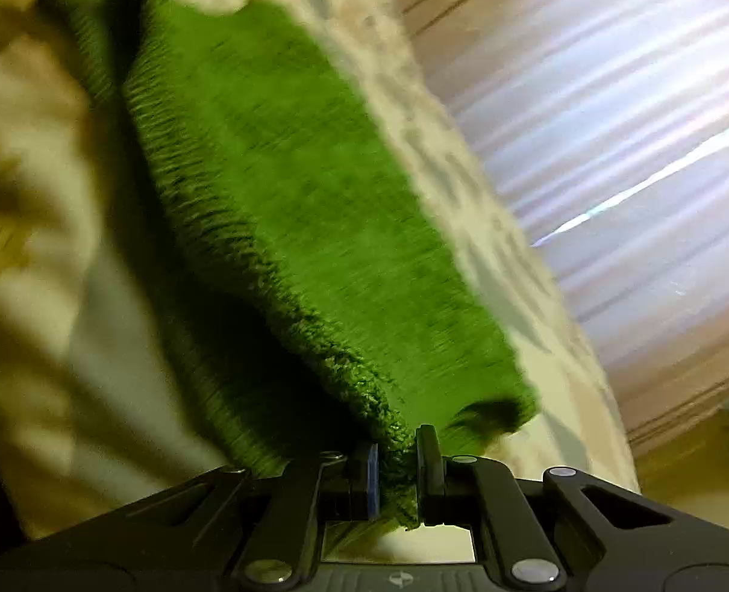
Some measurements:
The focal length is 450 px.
### is the camera less than 1.8 feet away from the point at (725, 514)
(Y/N)
N.

### What is the depth value of the point at (692, 77)? Reply in plain English.
From the look of it, the point at (692, 77) is 4.8 feet from the camera.

### Checking: how far is the point at (692, 77) from the quilt at (46, 290)? Reply in plain English.
The distance of the point at (692, 77) from the quilt at (46, 290) is about 7.6 feet.

### Am I right that the quilt at (46, 290) is closer to the camera than the point at (714, 318), or not? (Y/N)
Y.

